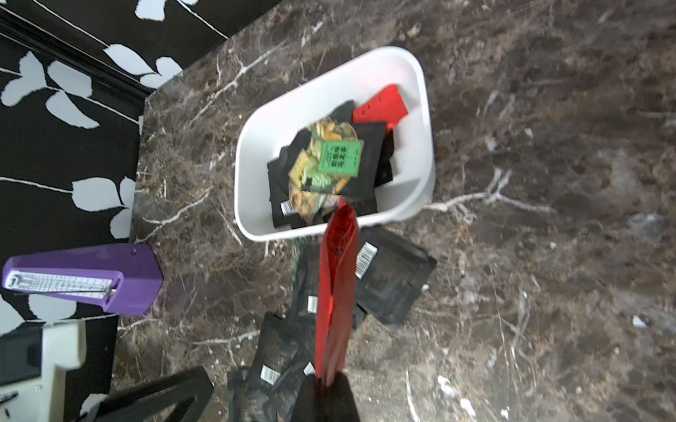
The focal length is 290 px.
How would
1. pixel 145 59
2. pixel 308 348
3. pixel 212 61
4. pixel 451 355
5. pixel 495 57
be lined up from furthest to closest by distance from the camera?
pixel 145 59
pixel 212 61
pixel 308 348
pixel 495 57
pixel 451 355

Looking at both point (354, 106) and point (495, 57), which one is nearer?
point (495, 57)

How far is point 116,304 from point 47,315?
0.163 m

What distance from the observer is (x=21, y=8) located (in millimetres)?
500

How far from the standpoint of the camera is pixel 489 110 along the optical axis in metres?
0.299

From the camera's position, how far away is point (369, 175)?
30.2 centimetres

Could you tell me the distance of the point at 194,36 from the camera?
57.7cm

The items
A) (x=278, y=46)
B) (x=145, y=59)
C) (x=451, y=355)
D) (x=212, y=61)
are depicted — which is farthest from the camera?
(x=145, y=59)

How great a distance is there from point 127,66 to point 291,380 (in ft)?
2.325

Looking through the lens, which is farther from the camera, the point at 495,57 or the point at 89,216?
the point at 89,216

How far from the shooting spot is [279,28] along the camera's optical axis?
484 millimetres

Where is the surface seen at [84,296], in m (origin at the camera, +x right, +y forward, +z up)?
(-0.423, 0.461, -0.133)

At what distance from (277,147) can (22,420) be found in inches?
13.40

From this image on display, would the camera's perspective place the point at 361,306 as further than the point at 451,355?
Yes

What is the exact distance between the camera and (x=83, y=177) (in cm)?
59.2

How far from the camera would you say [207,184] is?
0.507 metres

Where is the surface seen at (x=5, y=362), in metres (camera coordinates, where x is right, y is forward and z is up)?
(-0.206, 0.167, -0.087)

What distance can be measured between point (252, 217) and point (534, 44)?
0.341 metres

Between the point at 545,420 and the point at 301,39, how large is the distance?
19.69 inches

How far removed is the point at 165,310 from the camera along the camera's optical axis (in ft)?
1.650

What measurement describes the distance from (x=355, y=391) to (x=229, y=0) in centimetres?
60.3

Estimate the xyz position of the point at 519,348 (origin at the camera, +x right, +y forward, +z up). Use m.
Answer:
(0.149, 0.251, -0.106)

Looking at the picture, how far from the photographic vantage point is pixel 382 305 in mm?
300
